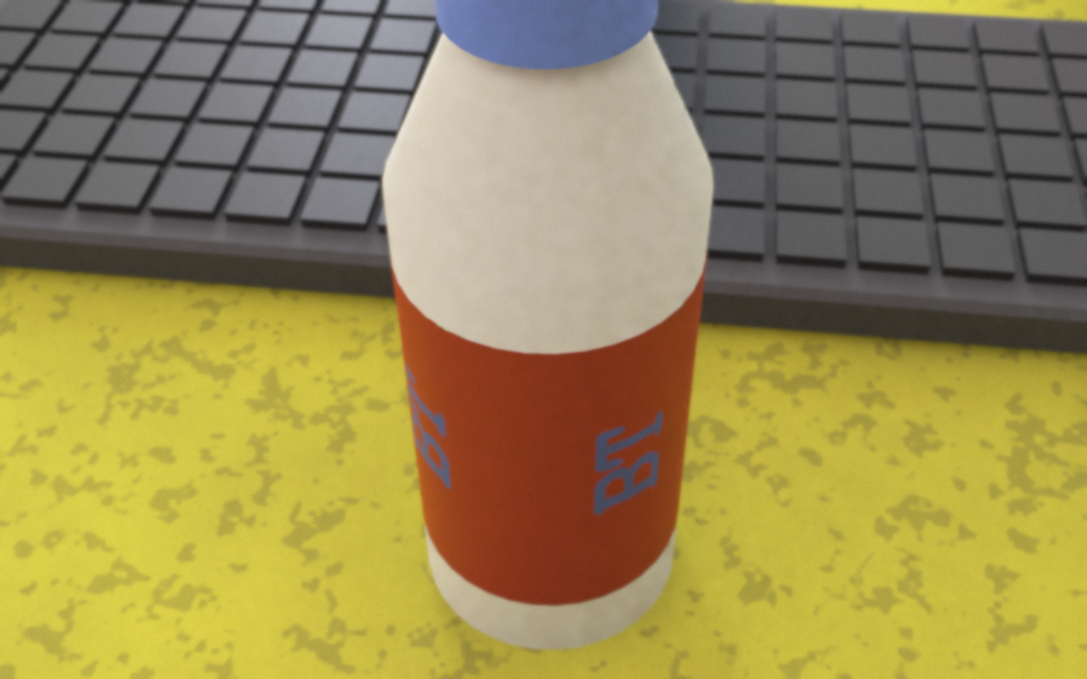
<question>I want to know how far pixel [392, 311] is from the camera.</question>
<answer>0.306 metres.</answer>
<question>Could you estimate how far the keyboard seen at [785, 103] is from the camera?</question>
<answer>0.337 metres.</answer>
<question>Distance of pixel [887, 216] from camera < 0.67 metres? Yes or no?</question>
<answer>Yes.</answer>
<question>Which is farther from the spot the photo was taken from, pixel [1083, 558] or pixel [845, 232]?</question>
<answer>Pixel [845, 232].</answer>
<question>Give the depth of pixel [1081, 527] relative to the camera.</question>
<answer>0.259 metres.</answer>
<question>Depth estimate for pixel [956, 204], please.</question>
<answer>0.306 metres.</answer>
<question>I'd like the distance from the camera to pixel [199, 273].</question>
<answer>0.309 metres.</answer>
